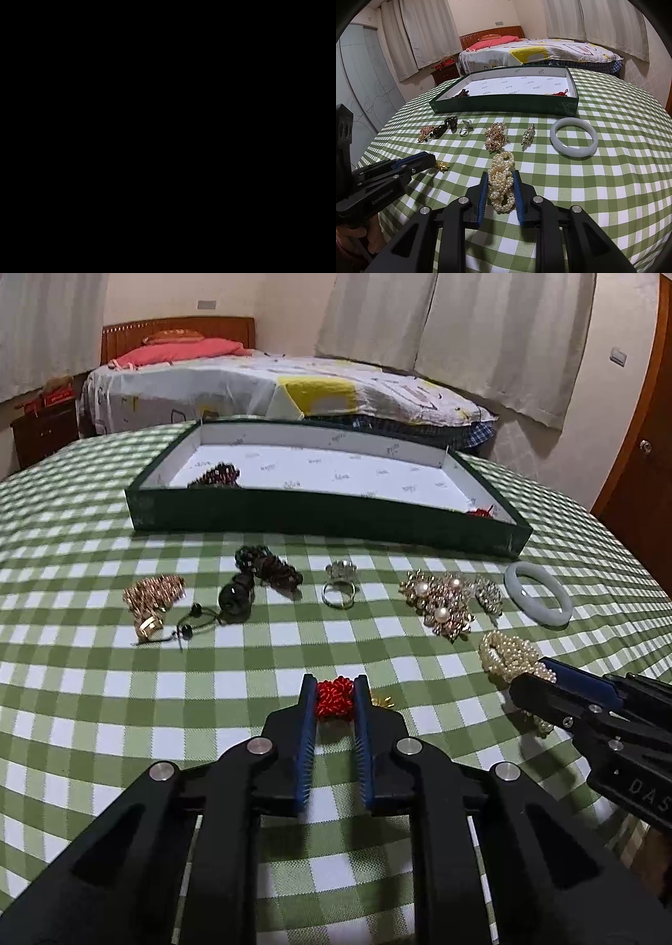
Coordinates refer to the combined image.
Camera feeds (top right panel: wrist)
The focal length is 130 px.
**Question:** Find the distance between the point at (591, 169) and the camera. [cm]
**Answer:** 11.4 centimetres

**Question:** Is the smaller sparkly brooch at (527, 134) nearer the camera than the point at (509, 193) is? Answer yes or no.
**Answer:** no

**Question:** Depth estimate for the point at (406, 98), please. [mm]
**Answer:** 1994 millimetres

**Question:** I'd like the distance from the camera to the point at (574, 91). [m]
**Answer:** 0.185 metres

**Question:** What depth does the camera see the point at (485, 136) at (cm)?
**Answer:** 18.6 centimetres

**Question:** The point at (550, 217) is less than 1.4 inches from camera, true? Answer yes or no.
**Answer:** no

